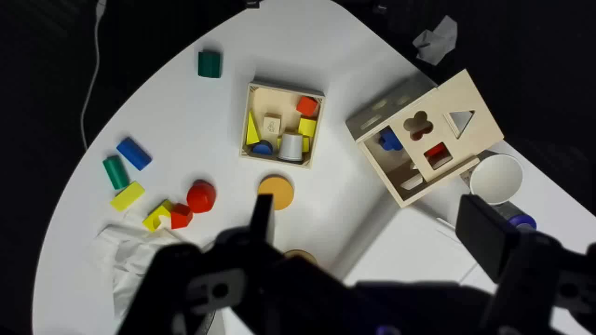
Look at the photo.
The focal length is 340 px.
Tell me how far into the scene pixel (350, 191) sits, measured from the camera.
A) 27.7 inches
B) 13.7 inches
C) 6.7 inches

A)

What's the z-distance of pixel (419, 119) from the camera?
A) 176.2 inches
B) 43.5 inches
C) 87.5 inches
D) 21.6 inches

D)

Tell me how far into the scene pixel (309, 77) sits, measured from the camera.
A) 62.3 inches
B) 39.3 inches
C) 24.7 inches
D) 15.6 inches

C)

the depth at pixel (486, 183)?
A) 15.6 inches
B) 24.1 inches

B)

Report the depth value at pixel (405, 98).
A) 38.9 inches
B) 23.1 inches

B)

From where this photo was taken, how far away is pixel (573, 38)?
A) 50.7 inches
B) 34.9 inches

A)

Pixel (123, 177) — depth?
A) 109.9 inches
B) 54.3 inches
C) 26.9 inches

C)

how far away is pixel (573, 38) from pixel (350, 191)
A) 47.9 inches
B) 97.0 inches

A)

